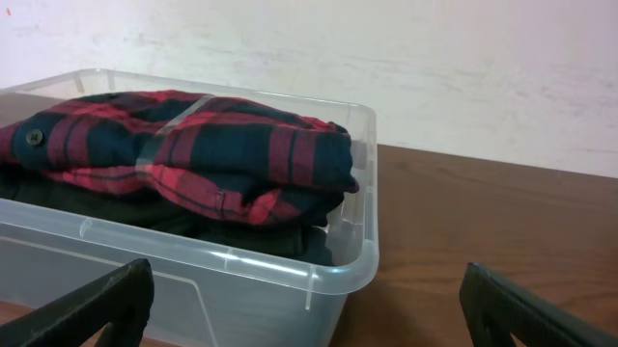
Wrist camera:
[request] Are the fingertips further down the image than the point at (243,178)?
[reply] yes
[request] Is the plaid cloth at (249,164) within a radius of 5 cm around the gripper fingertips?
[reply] no
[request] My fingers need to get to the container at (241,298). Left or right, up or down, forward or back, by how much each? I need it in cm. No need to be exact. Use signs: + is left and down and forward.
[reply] 4, 8, 7
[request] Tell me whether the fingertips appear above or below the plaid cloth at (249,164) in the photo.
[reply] below
